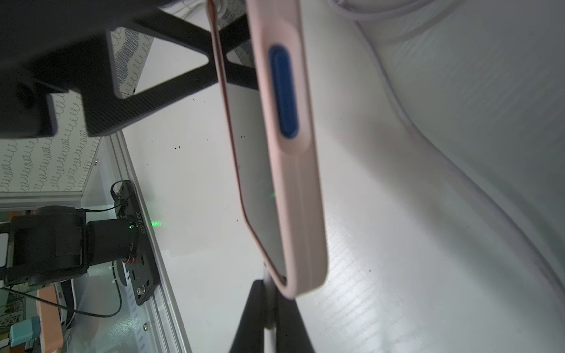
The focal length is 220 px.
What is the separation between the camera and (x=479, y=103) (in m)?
0.127

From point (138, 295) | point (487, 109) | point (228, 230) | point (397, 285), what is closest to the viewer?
point (487, 109)

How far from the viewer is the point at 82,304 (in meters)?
0.537

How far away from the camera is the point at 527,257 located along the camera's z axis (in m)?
0.116

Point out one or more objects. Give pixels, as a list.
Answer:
- charging cable [386,85]

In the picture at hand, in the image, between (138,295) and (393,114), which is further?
(138,295)

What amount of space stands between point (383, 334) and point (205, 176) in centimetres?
21.9

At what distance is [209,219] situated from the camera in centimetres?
26.0

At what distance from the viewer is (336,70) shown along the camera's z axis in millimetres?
174

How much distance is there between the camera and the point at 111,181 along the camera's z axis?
0.446 m

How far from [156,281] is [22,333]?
0.492 m

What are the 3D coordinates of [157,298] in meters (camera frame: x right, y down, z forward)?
(-0.187, 0.169, 0.324)

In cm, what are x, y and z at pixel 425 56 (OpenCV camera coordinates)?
(8.8, -7.0, 14.1)

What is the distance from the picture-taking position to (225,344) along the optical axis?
0.236m

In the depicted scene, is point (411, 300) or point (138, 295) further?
point (138, 295)

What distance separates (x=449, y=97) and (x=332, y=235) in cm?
11.0

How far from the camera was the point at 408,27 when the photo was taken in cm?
14.6

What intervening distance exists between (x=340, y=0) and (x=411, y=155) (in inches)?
4.77
